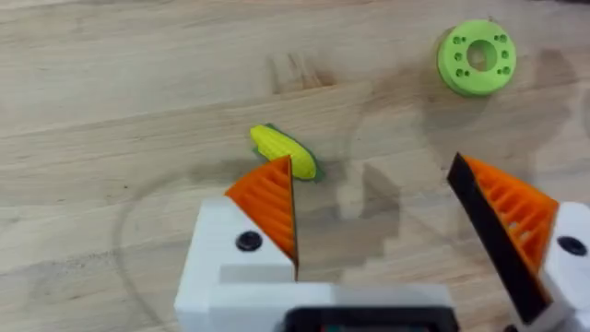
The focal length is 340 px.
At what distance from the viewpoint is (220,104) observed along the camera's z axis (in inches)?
14.77

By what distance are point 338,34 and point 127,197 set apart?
30.1cm

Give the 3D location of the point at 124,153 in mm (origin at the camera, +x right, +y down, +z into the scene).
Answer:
(-179, -17, 360)

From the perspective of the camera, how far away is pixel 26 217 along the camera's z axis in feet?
1.116

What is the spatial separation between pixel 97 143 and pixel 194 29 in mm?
164

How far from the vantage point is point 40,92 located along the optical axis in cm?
36.2

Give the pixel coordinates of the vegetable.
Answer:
(283, 151)

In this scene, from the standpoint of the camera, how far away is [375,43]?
0.404 meters

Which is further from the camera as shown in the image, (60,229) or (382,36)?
(382,36)

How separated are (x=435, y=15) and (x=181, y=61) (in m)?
0.314

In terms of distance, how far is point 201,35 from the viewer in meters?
0.382

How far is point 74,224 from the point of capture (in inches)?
13.53

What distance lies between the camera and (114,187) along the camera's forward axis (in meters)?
0.353

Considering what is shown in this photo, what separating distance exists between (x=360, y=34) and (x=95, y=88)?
0.309 metres

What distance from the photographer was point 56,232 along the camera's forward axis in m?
0.341

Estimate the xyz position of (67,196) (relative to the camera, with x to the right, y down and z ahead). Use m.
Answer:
(-0.234, 0.029, 0.349)
